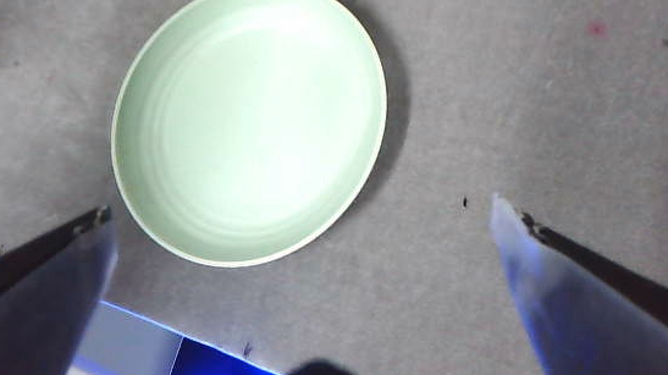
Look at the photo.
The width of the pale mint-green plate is 199 millimetres.
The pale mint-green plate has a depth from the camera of 391 millimetres.
